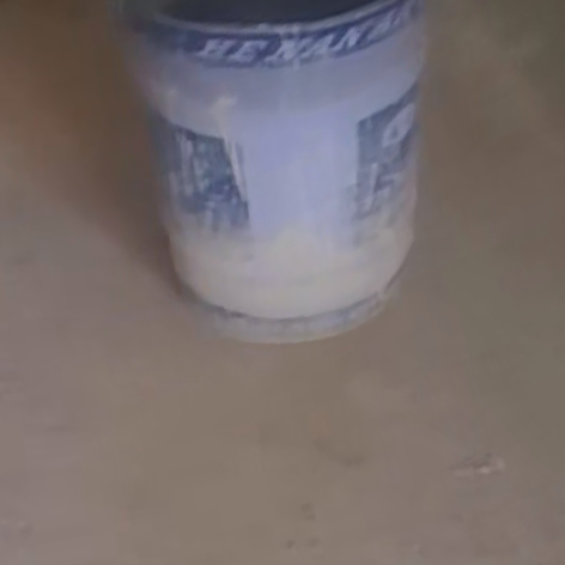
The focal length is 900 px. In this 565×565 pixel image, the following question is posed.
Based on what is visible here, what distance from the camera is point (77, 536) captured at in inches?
30.42

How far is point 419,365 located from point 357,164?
0.225m

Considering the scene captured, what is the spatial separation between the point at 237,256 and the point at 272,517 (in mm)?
252

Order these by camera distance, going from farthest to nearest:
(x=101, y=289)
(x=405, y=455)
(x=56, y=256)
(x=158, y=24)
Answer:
(x=56, y=256)
(x=101, y=289)
(x=405, y=455)
(x=158, y=24)

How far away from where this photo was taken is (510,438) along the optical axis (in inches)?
32.90

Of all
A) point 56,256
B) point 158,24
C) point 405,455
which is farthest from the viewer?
point 56,256

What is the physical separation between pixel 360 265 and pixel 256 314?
11.6cm

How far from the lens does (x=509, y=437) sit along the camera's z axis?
83.6cm

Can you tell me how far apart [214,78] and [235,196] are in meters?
0.119

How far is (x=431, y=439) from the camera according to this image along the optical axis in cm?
84.1

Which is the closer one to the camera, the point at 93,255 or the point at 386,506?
the point at 386,506

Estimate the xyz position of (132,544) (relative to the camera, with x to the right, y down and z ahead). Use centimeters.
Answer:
(-13.1, 22.8, 76.6)

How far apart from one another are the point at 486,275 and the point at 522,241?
79 millimetres

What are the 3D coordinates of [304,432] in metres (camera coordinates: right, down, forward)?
(0.021, 0.143, 0.852)

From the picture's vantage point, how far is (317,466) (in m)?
0.823

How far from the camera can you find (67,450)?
2.753 feet

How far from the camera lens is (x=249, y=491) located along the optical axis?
2.658ft

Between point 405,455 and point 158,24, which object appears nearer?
point 158,24

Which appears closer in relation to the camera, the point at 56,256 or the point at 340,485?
the point at 340,485

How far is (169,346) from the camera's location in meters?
0.947

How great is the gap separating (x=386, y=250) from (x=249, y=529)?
30.6 cm

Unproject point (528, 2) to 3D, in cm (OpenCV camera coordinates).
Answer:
(44.3, -50.3, 170.7)

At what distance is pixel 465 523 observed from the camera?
30.10 inches
